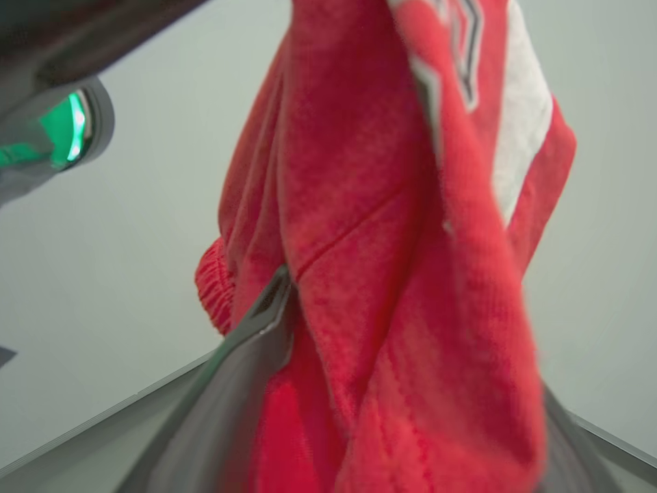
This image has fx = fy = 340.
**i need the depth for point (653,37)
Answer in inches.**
14.2

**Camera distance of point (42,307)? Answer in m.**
0.484

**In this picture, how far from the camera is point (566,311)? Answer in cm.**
53.6

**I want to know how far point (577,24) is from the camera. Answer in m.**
0.409

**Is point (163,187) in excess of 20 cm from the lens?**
Yep.

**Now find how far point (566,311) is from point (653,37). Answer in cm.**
40.8

